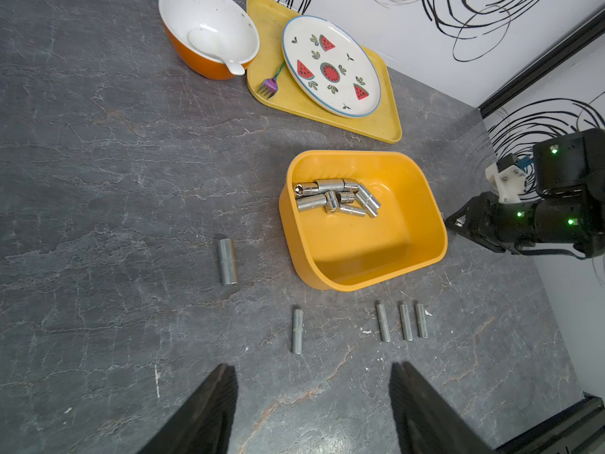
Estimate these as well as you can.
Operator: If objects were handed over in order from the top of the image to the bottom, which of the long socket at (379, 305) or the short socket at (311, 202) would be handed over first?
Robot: The short socket.
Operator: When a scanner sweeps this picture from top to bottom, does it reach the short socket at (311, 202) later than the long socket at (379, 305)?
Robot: No.
